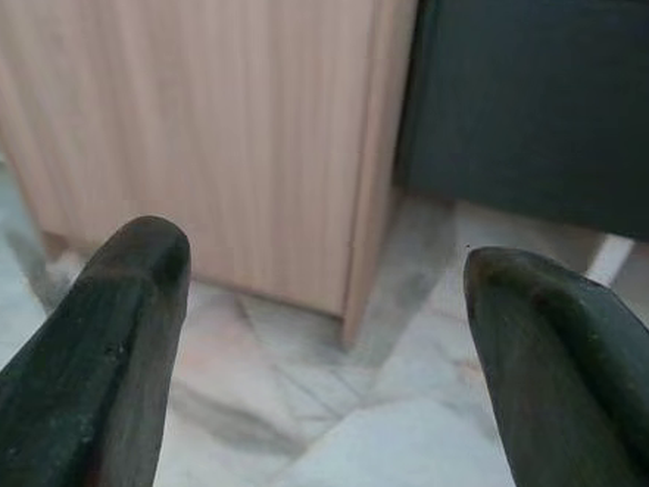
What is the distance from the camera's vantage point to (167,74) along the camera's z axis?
0.666m

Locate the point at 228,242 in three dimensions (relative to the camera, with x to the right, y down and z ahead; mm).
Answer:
(-137, -3, 850)

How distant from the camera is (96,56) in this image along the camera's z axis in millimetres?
679

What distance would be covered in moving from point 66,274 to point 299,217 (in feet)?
1.620

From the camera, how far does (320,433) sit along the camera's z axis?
854 millimetres

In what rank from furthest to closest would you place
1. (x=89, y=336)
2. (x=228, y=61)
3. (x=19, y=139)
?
(x=19, y=139)
(x=228, y=61)
(x=89, y=336)

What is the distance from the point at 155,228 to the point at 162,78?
0.626m

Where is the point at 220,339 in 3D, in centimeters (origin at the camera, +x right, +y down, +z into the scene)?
(-16.7, 15.1, 95.4)

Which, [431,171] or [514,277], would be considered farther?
[431,171]

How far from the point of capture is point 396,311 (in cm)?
101.1

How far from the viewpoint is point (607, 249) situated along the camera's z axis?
3.201 ft

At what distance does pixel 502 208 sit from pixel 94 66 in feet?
1.897

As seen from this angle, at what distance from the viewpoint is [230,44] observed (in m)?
0.615

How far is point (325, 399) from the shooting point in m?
0.891

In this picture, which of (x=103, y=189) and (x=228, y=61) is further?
(x=103, y=189)

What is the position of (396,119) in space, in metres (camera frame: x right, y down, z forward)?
(0.092, -0.160, 0.778)

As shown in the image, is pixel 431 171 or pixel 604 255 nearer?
pixel 431 171

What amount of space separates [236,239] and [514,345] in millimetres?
769

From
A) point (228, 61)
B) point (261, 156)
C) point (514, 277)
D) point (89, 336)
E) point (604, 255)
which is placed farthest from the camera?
point (604, 255)

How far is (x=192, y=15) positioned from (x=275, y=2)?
97mm

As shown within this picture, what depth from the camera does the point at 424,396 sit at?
0.904m

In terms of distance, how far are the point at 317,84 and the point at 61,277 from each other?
2.104ft

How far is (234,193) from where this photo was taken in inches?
30.46
